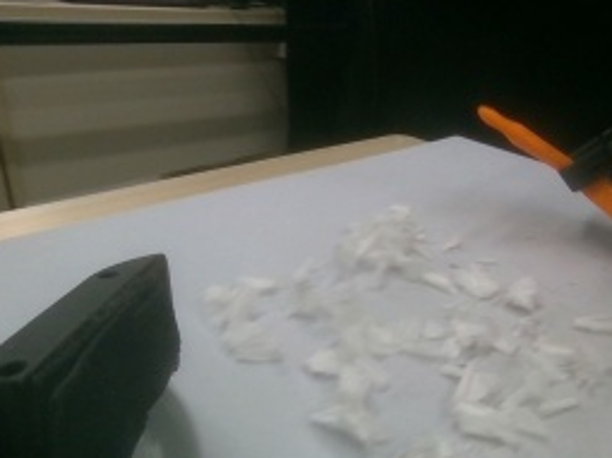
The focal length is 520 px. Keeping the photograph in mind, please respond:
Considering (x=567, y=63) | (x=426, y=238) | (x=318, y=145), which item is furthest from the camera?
(x=318, y=145)

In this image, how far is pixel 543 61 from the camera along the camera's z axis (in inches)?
40.05

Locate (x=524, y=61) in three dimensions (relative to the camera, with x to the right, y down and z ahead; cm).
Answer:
(45.9, -35.3, 105.7)

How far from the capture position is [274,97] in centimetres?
190.9

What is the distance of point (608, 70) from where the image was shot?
0.896 meters

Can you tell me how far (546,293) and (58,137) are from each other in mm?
1415

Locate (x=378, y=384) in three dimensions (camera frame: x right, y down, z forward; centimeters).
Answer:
(3.7, 8.0, 26.2)

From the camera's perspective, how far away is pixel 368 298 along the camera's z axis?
0.334m

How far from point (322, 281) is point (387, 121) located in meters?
1.216

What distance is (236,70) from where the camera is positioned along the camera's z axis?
176.2cm

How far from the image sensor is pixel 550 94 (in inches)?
39.72

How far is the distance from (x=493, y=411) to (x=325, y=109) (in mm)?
1497

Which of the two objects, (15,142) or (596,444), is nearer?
(596,444)

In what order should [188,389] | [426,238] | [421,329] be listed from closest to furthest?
[188,389], [421,329], [426,238]

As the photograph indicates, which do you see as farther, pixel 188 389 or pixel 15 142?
pixel 15 142

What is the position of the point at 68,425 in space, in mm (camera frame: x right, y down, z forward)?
(-28, 23, 64)

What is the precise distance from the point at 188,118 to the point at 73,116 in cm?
35.0

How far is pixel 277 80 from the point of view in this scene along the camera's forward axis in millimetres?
1894

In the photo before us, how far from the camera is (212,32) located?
126.0 centimetres

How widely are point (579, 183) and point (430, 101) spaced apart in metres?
0.987

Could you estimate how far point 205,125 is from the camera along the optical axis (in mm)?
1755

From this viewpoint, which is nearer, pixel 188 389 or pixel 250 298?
pixel 188 389

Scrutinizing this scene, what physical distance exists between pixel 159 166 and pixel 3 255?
4.480 ft
